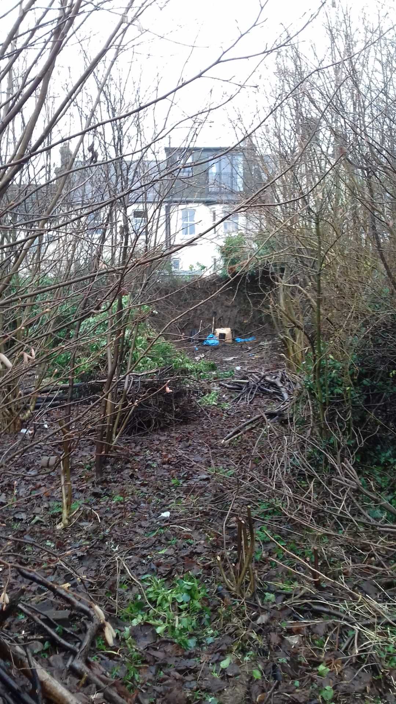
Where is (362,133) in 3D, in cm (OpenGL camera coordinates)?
(195, 259, -596)

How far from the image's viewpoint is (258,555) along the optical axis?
4.24m

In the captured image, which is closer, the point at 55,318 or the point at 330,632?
the point at 55,318

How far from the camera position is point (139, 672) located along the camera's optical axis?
10.1ft

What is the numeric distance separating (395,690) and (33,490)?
376 cm

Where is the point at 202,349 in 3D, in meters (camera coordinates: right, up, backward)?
(0.12, 0.05, -13.67)

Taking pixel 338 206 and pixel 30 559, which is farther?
pixel 338 206

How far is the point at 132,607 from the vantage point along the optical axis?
3.61 metres

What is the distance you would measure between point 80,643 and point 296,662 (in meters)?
1.35

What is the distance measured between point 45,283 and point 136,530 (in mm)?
2693

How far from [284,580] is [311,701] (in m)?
1.09

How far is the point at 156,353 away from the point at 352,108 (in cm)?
475

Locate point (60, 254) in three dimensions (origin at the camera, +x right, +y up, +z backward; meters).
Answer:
(-1.37, 0.98, -5.02)

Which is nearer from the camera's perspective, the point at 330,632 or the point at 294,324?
the point at 330,632

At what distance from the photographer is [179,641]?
334cm

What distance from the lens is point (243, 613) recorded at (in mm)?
3545

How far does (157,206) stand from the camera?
15.2 ft

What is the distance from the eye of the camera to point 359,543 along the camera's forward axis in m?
4.02

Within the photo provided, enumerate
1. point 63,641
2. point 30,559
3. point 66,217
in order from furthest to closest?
point 66,217, point 30,559, point 63,641

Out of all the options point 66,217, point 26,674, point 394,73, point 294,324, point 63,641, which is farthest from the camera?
point 394,73

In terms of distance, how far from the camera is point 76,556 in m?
4.17

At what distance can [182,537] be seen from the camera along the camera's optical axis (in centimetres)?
449

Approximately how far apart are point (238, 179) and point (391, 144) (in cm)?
610
